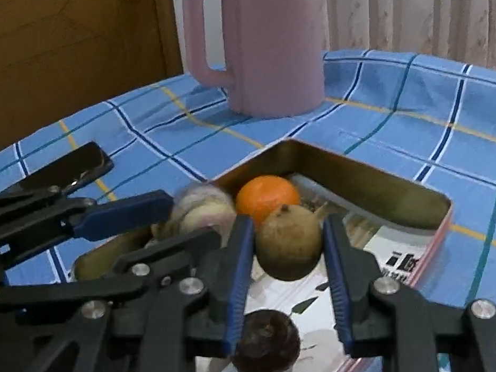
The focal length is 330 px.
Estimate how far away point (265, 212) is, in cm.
21.7
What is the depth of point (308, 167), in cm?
27.3
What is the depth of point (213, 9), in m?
0.913
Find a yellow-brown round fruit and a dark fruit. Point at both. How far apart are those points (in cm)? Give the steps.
Yellow-brown round fruit: pixel (288, 245), depth ≈ 10.8 cm
Dark fruit: pixel (269, 346), depth ≈ 12.8 cm
Difference across the image ≈ 5.8 cm
Depth difference = 12.8 − 10.8 = 2.0 cm
Straight-line distance = √(difference across the image² + depth difference²) = √(5.8² + 2.0²) = 6.1 cm
